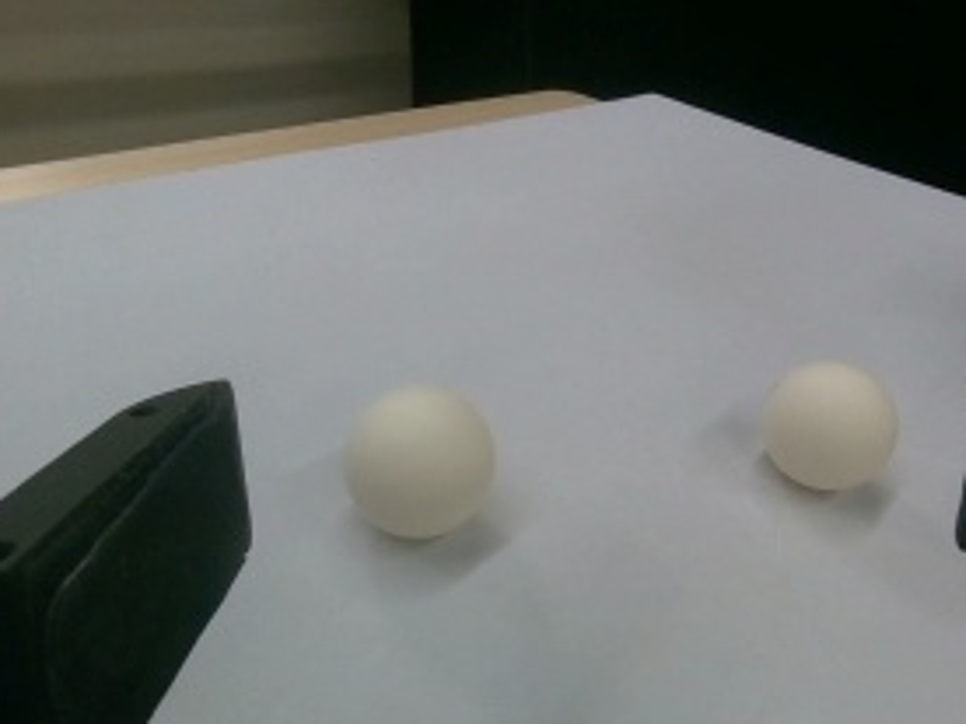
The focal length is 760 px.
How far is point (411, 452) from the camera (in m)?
0.186
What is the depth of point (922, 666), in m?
0.191
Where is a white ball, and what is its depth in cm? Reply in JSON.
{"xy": [418, 452], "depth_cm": 18.7}
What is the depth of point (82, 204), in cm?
34.8
